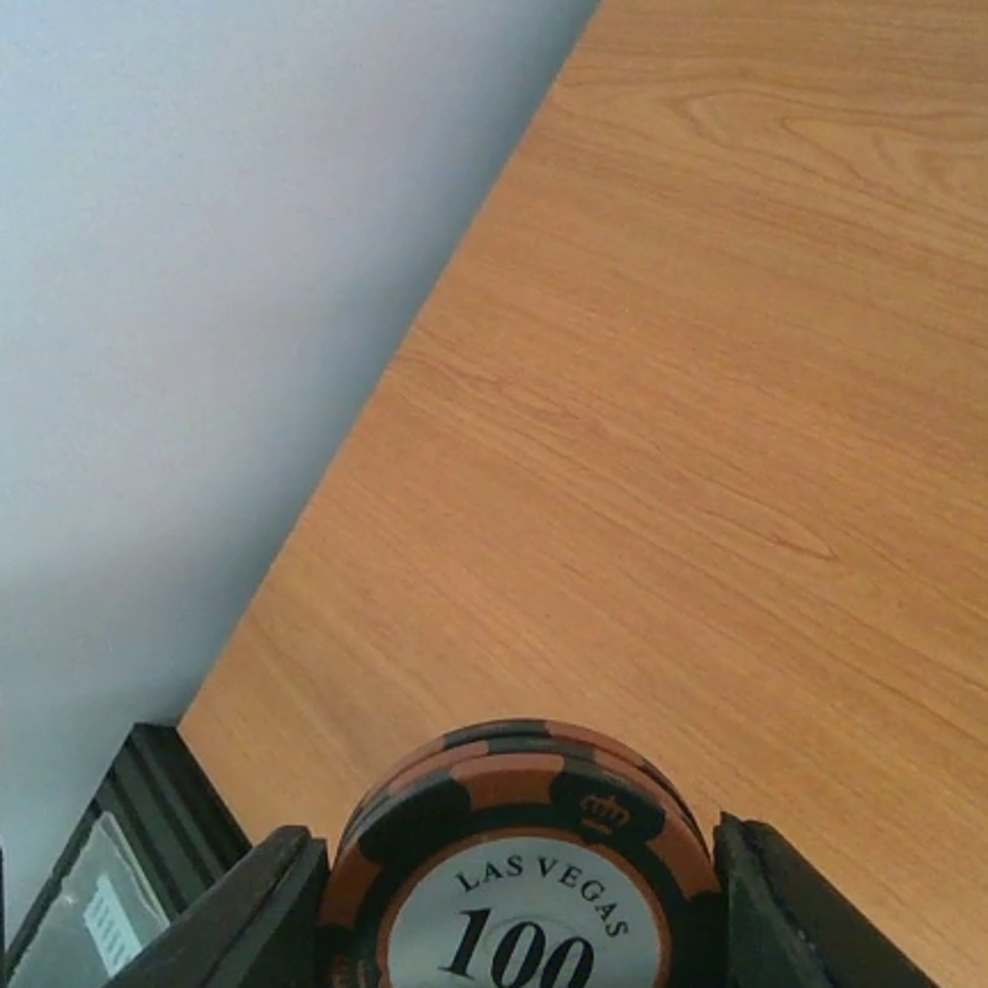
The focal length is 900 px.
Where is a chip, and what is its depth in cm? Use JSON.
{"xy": [521, 929], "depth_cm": 8.5}
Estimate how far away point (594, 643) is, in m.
0.442
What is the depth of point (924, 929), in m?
0.327
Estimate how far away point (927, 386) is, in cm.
37.5
